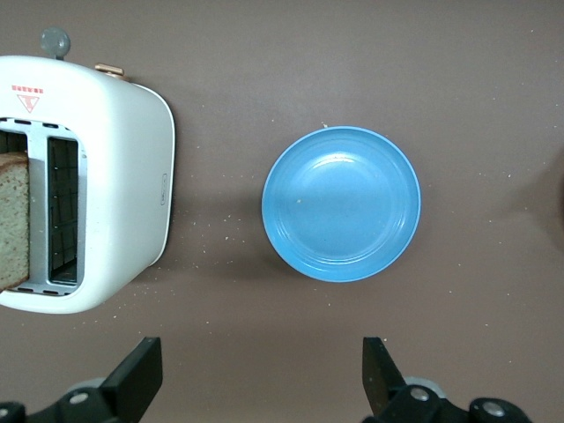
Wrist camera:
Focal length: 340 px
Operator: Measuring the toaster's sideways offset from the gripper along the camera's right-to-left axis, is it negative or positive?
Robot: Positive
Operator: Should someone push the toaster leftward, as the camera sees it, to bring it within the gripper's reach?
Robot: No
